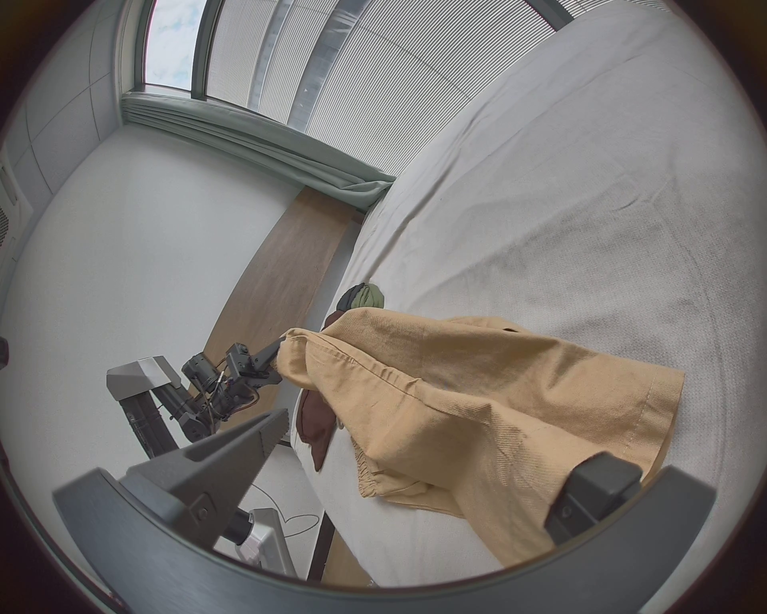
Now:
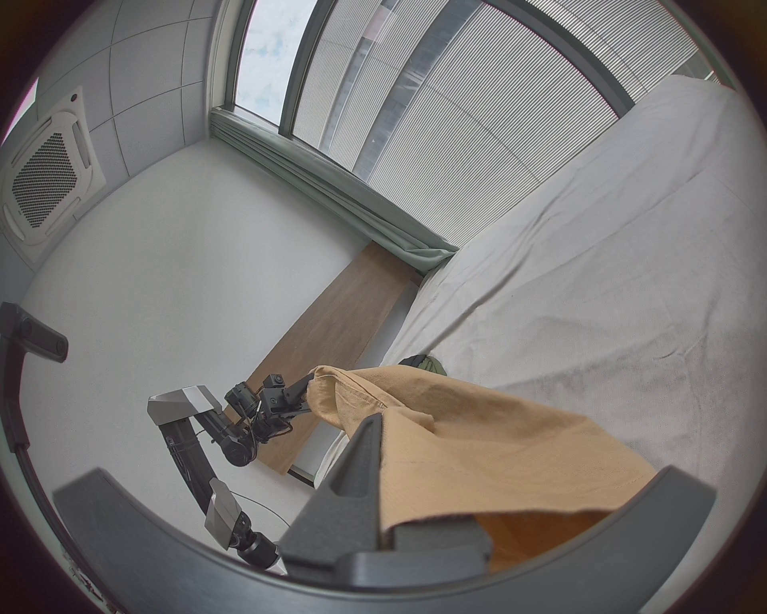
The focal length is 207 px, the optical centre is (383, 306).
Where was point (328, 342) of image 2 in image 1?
[273, 298]
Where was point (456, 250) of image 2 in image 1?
[393, 179]
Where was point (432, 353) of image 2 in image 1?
[371, 280]
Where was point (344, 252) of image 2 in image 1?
[277, 203]
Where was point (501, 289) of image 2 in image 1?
[431, 197]
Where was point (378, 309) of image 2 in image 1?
[320, 254]
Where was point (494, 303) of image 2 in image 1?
[424, 212]
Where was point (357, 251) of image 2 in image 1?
[291, 199]
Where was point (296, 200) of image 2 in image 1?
[218, 160]
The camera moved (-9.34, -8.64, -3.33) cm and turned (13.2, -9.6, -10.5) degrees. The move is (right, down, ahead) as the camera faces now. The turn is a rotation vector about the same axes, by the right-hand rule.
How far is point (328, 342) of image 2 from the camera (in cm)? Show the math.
Same point in image 1: (273, 298)
Lens distortion: too large to triangulate
Depth: about 106.0 cm
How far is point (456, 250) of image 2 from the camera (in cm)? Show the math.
Same point in image 1: (393, 179)
Lens distortion: too large to triangulate
Depth: about 128.6 cm
